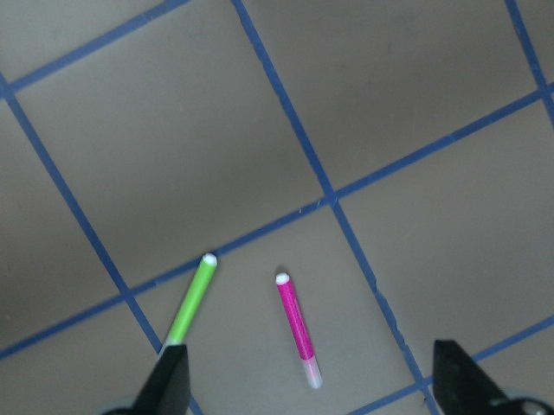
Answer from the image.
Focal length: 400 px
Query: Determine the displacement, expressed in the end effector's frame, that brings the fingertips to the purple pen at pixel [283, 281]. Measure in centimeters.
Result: 0.8 cm to the left, 4.8 cm down, 25.6 cm forward
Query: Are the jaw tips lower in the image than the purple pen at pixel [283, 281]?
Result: yes
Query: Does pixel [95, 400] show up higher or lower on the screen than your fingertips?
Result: lower
